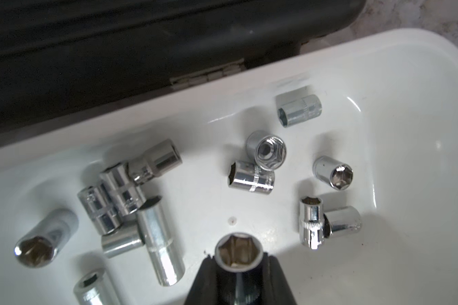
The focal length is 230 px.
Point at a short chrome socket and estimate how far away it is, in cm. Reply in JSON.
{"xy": [265, 146], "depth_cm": 13.2}
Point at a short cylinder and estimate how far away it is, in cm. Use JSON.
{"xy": [302, 109], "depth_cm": 13.9}
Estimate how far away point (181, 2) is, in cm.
7.3
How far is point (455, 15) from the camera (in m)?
0.167
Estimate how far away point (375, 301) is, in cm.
15.1
